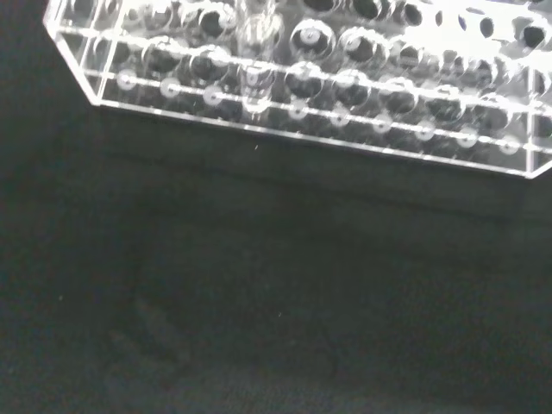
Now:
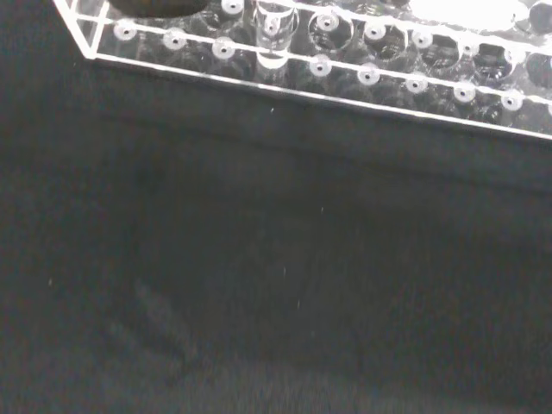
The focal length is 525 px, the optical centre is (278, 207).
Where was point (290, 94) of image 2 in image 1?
[272, 134]
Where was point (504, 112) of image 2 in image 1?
[461, 149]
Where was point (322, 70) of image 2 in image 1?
[299, 114]
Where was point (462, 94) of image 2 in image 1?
[422, 134]
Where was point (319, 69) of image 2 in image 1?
[296, 113]
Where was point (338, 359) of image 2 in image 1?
[315, 364]
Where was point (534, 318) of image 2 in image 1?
[487, 328]
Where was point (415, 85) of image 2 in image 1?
[380, 127]
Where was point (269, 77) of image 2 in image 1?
[253, 119]
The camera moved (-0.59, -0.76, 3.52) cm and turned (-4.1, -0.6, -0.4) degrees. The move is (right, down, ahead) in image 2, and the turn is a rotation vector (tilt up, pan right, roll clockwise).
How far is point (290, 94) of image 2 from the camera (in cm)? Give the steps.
Match in image 1: (272, 134)
Lens distortion: small
Without the rotation = (272, 134) rotated by (4.1, 0.6, 0.4) degrees = (278, 95)
Disparity in x = 278 - 290 = -12 px
Pixels from centre = 278 - 278 = 0 px
Depth = (focal length × move right - pixels from centre × move ahead) / disparity = (525 × (-0.59) - 0 × 3.52) / (-12) = (-309.75 - 0) / (-12) = -309.75 / (-12) = 25.8 cm
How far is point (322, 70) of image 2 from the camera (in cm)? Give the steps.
Match in image 1: (299, 114)
Lens distortion: small
Without the rotation = (299, 114) rotated by (4.1, 0.6, 0.4) degrees = (306, 75)
Disparity in x = 306 - 322 = -16 px
Pixels from centre = 306 - 278 = 28 px
Depth = (focal length × move right - pixels from centre × move ahead) / disparity = (525 × (-0.59) - 28 × 3.52) / (-16) = (-309.75 - 98.56) / (-16) = -408.31 / (-16) = 25.5 cm
